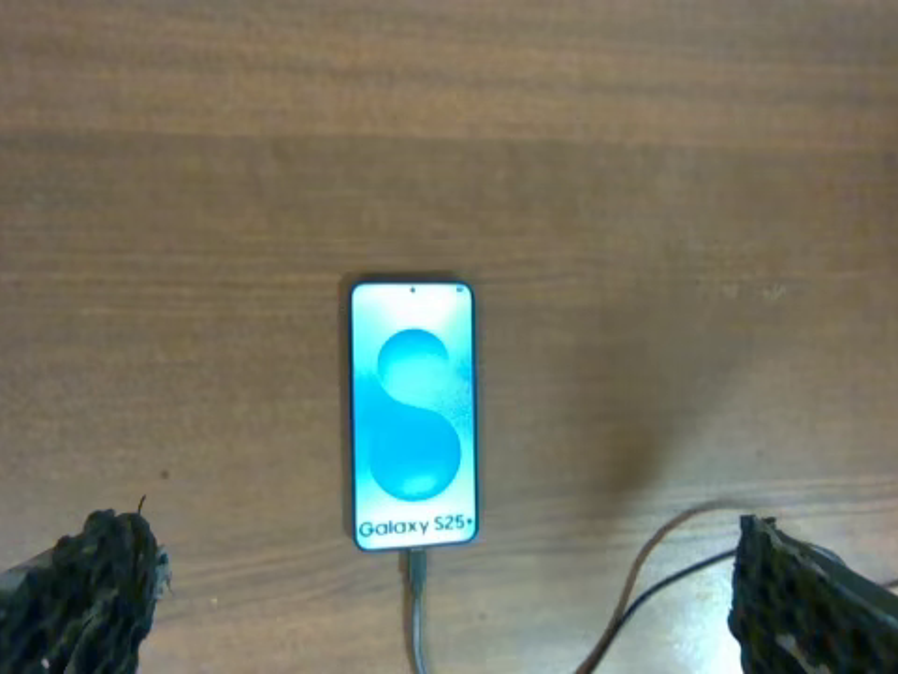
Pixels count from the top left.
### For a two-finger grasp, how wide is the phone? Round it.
Around 7 cm, I'd say.

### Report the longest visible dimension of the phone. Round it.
I'd say 16 cm.

